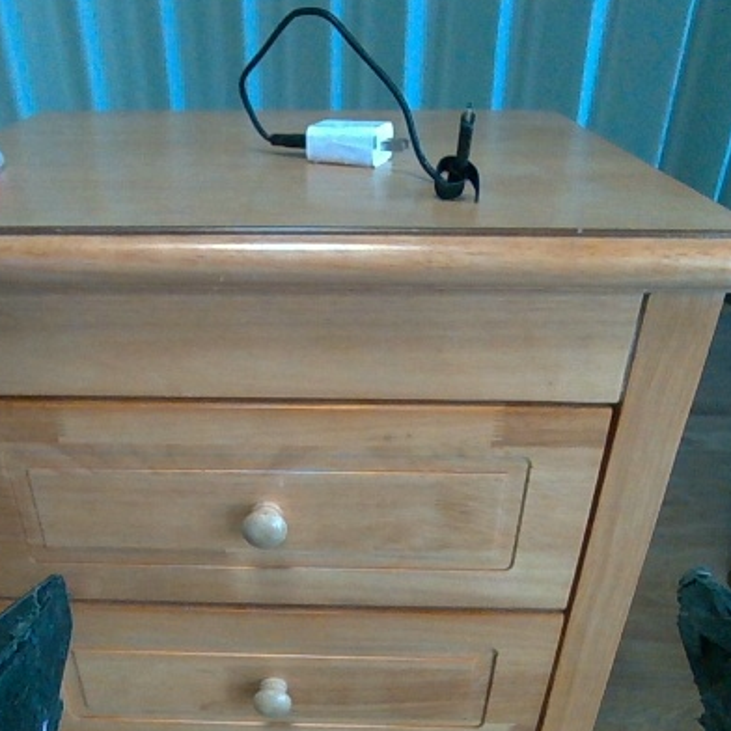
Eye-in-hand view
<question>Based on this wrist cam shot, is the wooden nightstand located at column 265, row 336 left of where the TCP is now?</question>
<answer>yep</answer>
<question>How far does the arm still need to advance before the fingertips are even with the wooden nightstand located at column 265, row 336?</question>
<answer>0.267 meters</answer>
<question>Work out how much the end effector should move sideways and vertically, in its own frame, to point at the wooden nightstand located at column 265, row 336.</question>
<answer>0.027 meters to the left / 0.075 meters down</answer>
